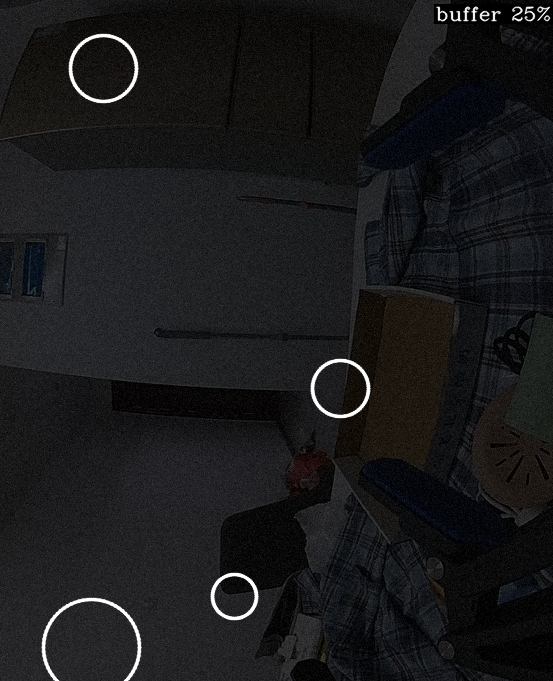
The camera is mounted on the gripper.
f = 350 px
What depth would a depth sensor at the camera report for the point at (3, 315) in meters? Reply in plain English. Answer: The scene depth at the point at (3, 315) is 1.28 m.
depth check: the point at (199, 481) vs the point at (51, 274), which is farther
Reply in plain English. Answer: From the camera's viewpoint, the farther of the point at (199, 481) and the point at (51, 274) is the point at (199, 481).
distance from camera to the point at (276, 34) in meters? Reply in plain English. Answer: The depth of the point at (276, 34) is 0.82 m.
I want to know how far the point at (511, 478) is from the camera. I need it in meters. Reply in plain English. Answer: In this image, the depth of the point at (511, 478) is roughly 0.16 m.
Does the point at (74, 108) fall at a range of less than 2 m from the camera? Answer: Yes
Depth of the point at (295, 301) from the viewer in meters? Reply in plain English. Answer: The photo places the point at (295, 301) at a depth of 1.50 m.
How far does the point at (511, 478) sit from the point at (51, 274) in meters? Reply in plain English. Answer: The segment joining the point at (51, 274) and the point at (511, 478) has a length of 1.67 m.
